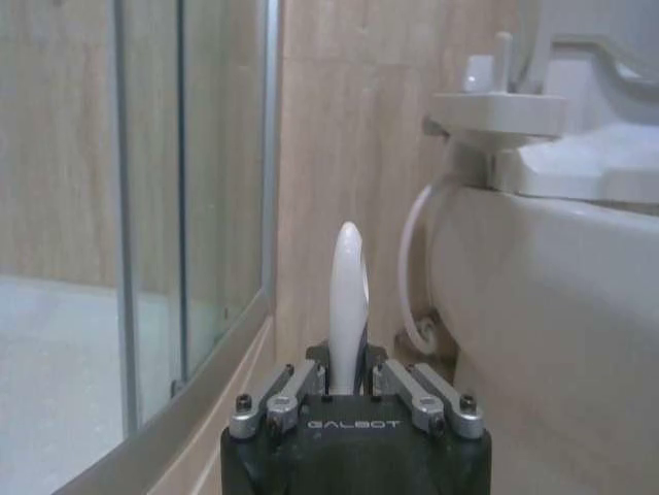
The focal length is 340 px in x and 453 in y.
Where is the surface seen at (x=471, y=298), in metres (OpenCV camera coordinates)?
(0.195, 0.050, 0.472)

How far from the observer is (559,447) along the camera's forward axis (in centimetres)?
37.7

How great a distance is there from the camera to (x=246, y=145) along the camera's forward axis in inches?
28.04

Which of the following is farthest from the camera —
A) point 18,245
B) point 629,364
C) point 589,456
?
point 18,245

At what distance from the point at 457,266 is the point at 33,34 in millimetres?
1023

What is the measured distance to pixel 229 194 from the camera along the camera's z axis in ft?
2.15

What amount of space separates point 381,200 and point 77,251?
77.8 cm

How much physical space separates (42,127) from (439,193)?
3.088ft

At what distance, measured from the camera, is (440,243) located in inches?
23.05

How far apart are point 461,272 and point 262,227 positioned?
0.47m

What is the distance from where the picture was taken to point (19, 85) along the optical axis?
0.80 meters

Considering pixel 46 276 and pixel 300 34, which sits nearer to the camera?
pixel 300 34

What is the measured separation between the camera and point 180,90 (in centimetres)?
42.3

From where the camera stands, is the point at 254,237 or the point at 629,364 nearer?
the point at 629,364

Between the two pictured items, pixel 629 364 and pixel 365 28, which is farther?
pixel 365 28

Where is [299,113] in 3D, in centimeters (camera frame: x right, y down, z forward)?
(-8.1, -24.0, 77.2)

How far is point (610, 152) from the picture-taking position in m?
0.41

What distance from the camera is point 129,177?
0.38 m

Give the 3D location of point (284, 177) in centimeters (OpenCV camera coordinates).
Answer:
(-11.8, -13.3, 79.7)

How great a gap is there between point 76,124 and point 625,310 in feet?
3.46

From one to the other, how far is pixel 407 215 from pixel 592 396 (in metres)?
0.51

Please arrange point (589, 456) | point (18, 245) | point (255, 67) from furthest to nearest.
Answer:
point (18, 245) > point (255, 67) > point (589, 456)

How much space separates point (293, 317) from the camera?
834mm
